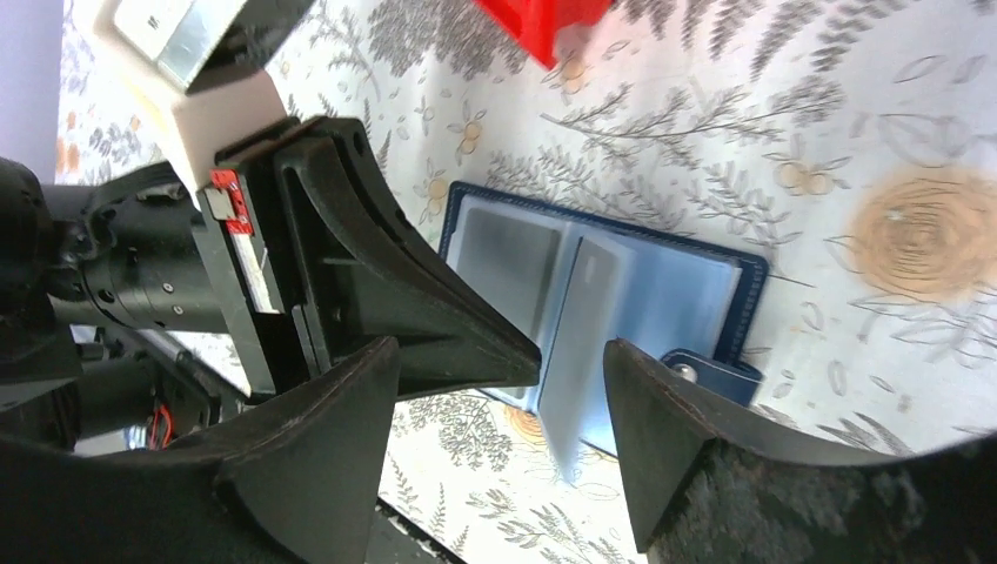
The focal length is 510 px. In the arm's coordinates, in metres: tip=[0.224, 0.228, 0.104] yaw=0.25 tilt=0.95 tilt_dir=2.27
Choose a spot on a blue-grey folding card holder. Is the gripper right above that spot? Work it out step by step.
Blue-grey folding card holder: at (593, 279)
Where the gripper would land: (606, 319)
Offset right in the picture ≈ -0.007 m
Offset up in the picture ≈ 0.018 m
Picture right, in the arm's axes = (cos(yaw), sin(yaw)) = (cos(0.25), sin(0.25)) = (0.969, 0.247)
Picture up, in the arm's axes = (-sin(yaw), cos(yaw)) = (-0.247, 0.969)
Move = offset right × picture right + offset up × picture up = -0.007 × (0.969, 0.247) + 0.018 × (-0.247, 0.969) = (-0.011, 0.016) m
Goal = tip + move = (0.224, 0.228) + (-0.011, 0.016) = (0.213, 0.244) m
Length of the move = √((-0.011)² + 0.016²) = 0.019 m
Lined up (within 0.02 m)? 0.019 < 0.02, so yes
